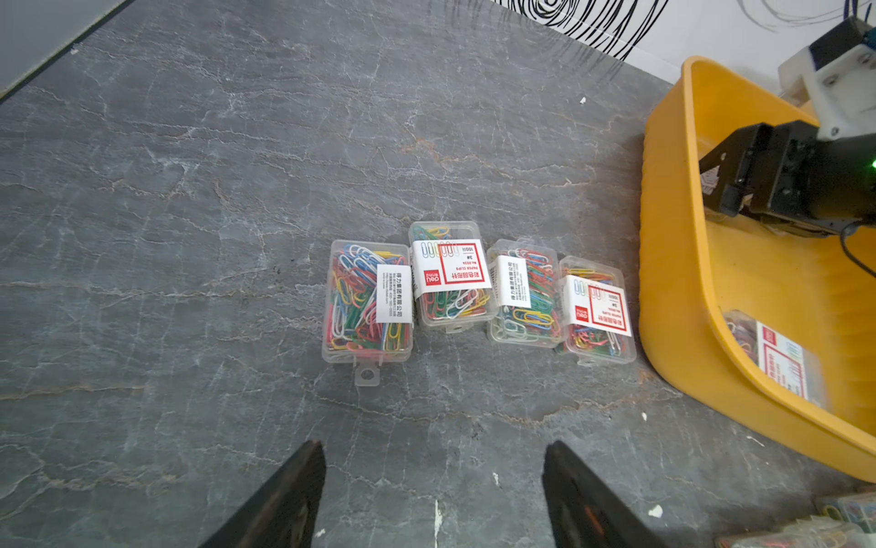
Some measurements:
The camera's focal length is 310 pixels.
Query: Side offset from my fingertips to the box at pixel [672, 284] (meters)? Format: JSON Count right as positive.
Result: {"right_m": 0.168}
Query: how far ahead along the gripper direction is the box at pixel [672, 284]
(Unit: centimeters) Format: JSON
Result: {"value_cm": 12.9}
